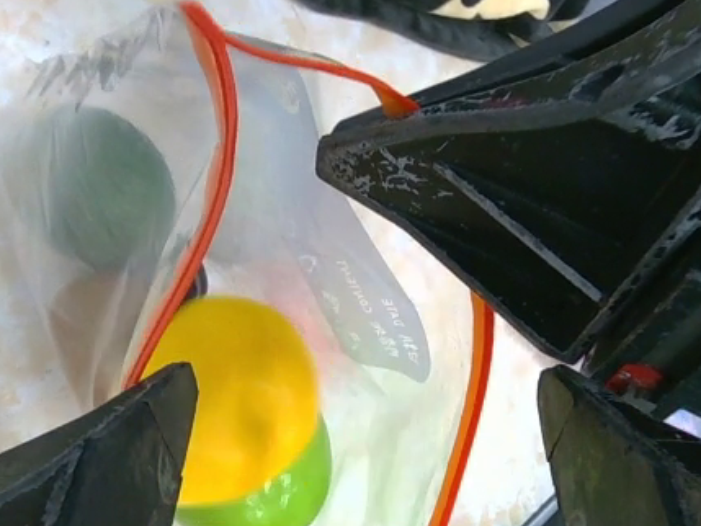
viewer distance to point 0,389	332 mm
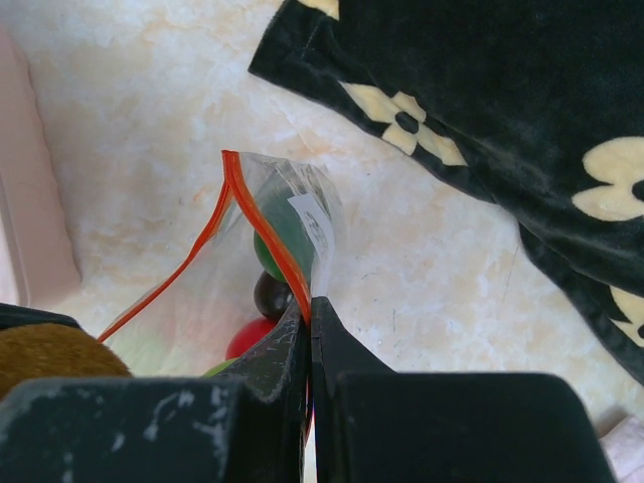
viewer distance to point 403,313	426 mm
